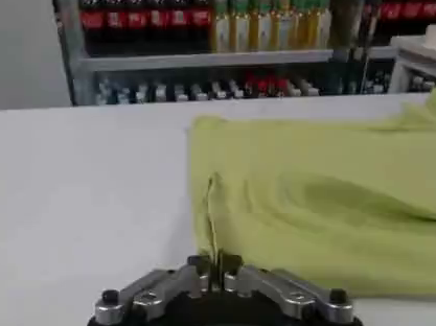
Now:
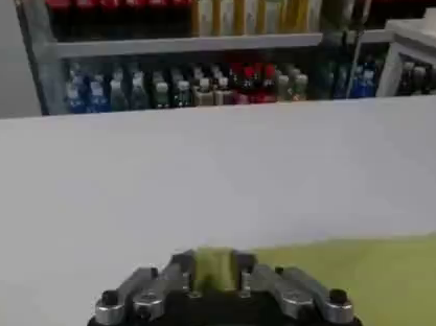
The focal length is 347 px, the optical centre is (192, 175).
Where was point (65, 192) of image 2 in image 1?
[103, 155]
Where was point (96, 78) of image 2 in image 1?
[123, 91]
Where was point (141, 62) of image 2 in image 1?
[164, 77]
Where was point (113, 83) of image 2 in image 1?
[138, 94]
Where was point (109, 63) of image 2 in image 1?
[135, 78]
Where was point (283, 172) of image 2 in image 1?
[276, 145]
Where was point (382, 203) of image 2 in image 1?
[353, 164]
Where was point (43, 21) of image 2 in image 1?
[79, 40]
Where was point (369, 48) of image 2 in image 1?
[377, 65]
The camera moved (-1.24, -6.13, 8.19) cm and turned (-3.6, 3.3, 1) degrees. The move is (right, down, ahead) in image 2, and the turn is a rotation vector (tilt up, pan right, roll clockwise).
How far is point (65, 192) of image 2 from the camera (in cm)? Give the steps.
Match in image 1: (103, 155)
Lens distortion: small
With the camera's turn undone = (103, 155) rotated by (3.6, -3.3, -1) degrees = (80, 134)
Shift in y = 134 - 192 = -58 px
Pixels from centre = 134 - 175 = -41 px
Depth = (focal length * move down - pixels from centre * move ahead) / shift = (347 * (-6.13) - (-41) * 8.19) / (-58) = (-2127.11 - (-335.79)) / (-58) = -1791.32 / (-58) = 30.9 cm
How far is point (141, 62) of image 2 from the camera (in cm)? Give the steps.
Match in image 1: (164, 77)
Lens distortion: small
With the camera's turn undone = (164, 77) rotated by (3.6, -3.3, -1) degrees = (141, 53)
Shift in y = 53 - 62 = -9 px, too small to triangulate
Estimated depth ≈ 127.6 cm
